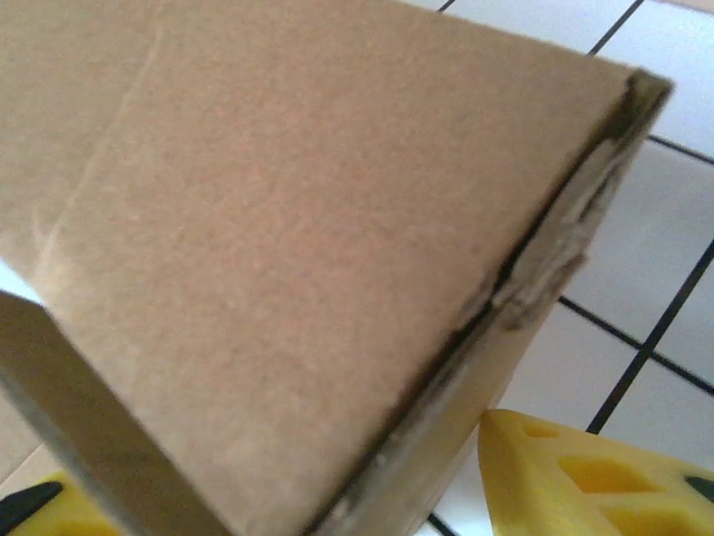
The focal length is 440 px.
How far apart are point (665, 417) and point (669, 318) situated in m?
0.039

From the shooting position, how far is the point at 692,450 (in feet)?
0.496

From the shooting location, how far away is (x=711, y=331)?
168 millimetres

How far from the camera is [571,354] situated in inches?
6.81

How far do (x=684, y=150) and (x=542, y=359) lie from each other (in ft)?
0.418

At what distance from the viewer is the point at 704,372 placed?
16.2cm

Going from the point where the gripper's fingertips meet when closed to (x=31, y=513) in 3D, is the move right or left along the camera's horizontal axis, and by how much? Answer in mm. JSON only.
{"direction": "left", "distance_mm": 45}

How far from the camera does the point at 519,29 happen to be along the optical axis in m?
0.265

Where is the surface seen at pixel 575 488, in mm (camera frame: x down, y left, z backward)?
(30, -30, -60)

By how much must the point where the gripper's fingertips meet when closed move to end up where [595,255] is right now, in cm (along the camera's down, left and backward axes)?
(-4.2, -10.2, -9.7)

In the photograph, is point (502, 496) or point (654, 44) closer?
point (502, 496)

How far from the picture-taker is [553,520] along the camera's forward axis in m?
0.059

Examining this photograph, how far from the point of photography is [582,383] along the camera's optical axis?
167 millimetres

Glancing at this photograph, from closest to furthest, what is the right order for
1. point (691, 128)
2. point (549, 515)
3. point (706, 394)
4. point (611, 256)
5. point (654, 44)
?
point (549, 515) < point (706, 394) < point (611, 256) < point (691, 128) < point (654, 44)

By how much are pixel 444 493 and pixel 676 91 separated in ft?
0.743

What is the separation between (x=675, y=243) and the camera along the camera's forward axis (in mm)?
186

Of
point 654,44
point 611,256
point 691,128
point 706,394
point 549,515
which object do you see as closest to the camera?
point 549,515

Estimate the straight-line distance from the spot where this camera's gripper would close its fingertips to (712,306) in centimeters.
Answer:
16.0

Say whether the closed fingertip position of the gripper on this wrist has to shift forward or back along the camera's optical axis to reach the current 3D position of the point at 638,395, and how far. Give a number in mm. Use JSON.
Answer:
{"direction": "forward", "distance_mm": 69}

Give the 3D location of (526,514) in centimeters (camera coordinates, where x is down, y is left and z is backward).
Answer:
(3.8, -2.7, -6.9)

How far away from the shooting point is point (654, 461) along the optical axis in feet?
0.219

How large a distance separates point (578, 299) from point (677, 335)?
0.037 m

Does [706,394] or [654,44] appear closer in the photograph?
[706,394]

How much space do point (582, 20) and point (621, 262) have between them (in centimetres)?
16.3

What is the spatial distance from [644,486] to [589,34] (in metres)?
0.271

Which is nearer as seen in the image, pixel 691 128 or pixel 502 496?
pixel 502 496

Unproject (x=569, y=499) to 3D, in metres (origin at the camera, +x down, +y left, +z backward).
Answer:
(0.030, -0.028, -0.058)
